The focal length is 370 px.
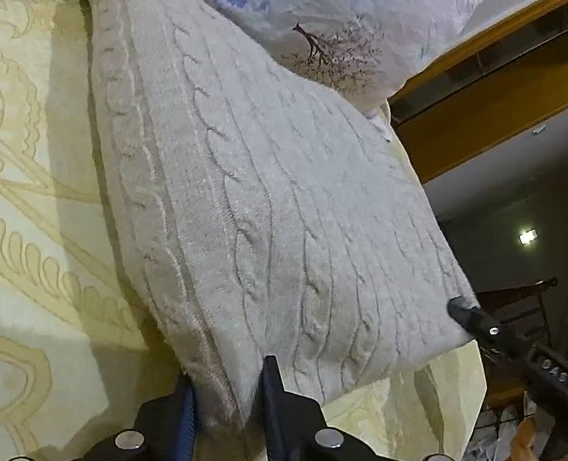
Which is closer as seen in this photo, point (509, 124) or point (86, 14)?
point (86, 14)

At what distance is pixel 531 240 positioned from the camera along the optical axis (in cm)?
337.1

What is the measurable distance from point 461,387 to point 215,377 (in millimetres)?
393

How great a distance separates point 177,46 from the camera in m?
0.136

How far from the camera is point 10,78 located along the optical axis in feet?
0.390

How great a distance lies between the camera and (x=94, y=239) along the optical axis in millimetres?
123

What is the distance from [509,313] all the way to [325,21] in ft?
13.695

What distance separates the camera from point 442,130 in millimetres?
1649

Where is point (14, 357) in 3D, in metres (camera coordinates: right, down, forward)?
(-0.080, 0.036, 0.083)

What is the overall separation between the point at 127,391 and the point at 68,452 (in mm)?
31

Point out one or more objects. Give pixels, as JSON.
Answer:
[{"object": "cream cable-knit sweater", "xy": [262, 200]}]

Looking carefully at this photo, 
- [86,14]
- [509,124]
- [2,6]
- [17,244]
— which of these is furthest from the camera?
[509,124]

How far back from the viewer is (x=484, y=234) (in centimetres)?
373.4

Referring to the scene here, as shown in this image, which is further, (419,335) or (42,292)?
(419,335)

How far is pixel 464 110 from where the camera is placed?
5.113ft

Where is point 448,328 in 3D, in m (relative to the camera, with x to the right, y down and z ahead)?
(0.113, 0.062, 0.225)

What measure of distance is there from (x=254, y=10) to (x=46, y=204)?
195 millimetres

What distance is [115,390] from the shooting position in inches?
4.11
